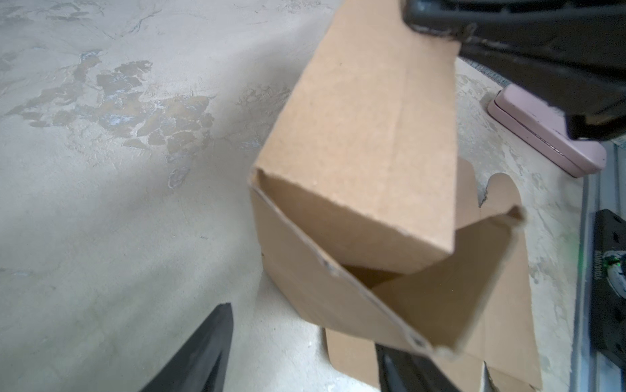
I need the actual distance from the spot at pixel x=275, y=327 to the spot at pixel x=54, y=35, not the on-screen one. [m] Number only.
0.383
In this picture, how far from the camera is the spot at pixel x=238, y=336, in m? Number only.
0.162
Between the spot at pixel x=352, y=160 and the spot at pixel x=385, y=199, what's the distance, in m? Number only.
0.013
